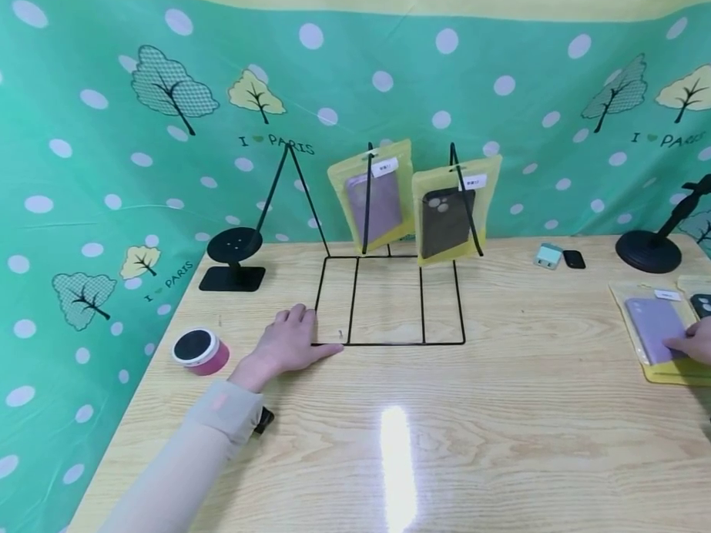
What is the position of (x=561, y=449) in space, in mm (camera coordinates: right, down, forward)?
(272, 266, 444)

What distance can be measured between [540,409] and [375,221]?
39.1 cm

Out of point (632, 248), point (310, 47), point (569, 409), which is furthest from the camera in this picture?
point (632, 248)

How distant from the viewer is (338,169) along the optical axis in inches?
18.44

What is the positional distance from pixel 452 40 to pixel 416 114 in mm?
103

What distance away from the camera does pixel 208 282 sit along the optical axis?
71.8cm

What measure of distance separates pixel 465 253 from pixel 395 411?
0.286 m

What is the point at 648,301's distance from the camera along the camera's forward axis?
55.7 centimetres

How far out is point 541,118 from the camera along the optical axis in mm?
478

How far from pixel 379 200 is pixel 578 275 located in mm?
410

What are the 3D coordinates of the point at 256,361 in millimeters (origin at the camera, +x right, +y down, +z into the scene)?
(-125, 134, 481)

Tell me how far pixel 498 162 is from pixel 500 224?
25.6 centimetres

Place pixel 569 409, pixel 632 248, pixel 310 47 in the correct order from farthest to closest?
pixel 632 248, pixel 569 409, pixel 310 47

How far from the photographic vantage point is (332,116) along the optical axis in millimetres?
495

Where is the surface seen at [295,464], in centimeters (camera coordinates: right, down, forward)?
(-7.7, 28.7, 48.5)

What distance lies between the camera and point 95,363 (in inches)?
24.26

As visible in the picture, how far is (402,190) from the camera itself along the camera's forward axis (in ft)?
1.762

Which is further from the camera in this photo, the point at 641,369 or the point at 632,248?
the point at 632,248

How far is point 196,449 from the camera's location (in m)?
0.410

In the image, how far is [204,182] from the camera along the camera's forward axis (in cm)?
64.5

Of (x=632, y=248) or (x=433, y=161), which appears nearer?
(x=433, y=161)

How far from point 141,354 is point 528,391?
69.4 centimetres

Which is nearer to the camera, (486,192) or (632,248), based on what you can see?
(486,192)
